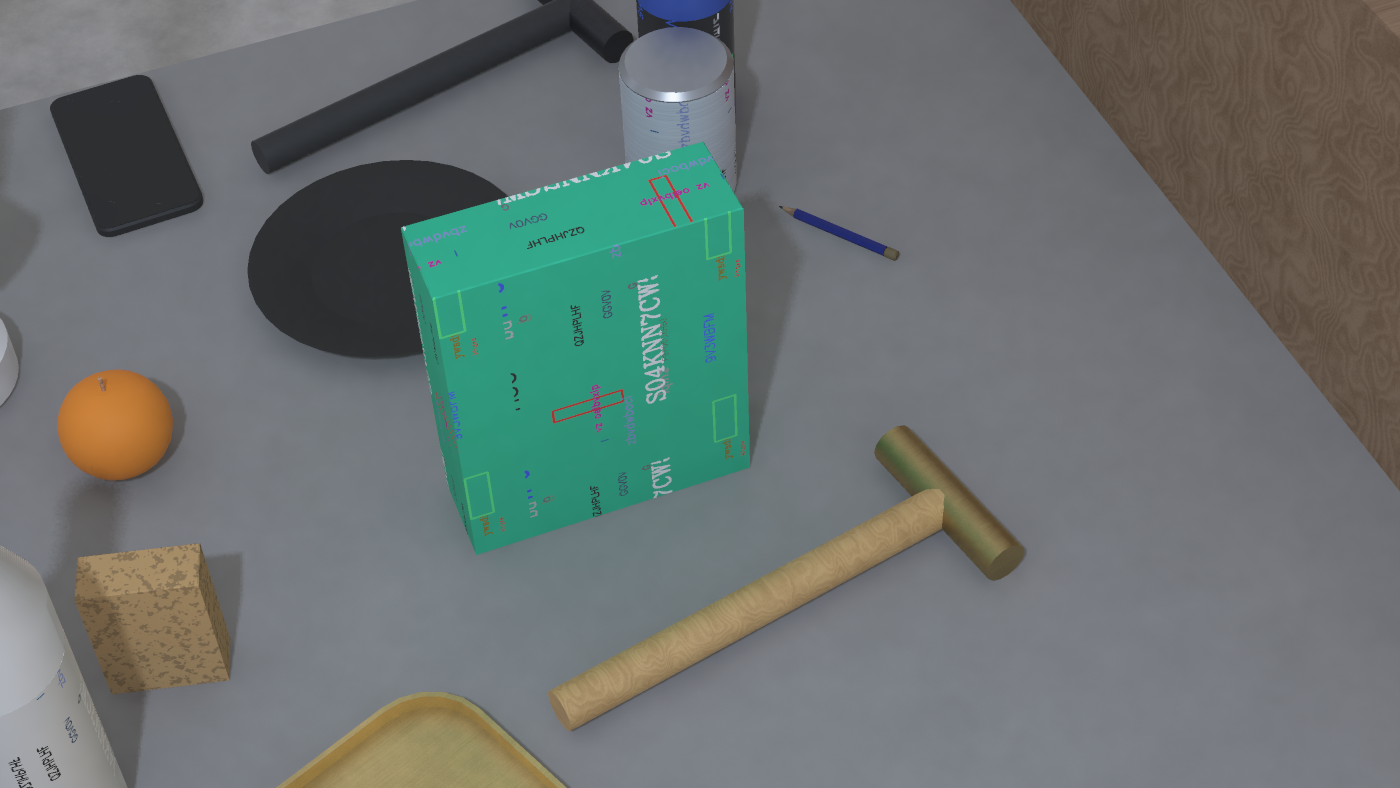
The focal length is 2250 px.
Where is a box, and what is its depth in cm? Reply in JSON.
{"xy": [153, 618], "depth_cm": 121.3}
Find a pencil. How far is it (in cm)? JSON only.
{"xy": [843, 233], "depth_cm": 148.2}
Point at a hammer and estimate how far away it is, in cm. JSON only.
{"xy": [804, 579], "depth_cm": 126.9}
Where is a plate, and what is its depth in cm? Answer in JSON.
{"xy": [354, 254], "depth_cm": 148.6}
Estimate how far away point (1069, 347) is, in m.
1.414
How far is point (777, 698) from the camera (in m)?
1.243
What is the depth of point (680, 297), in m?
1.228
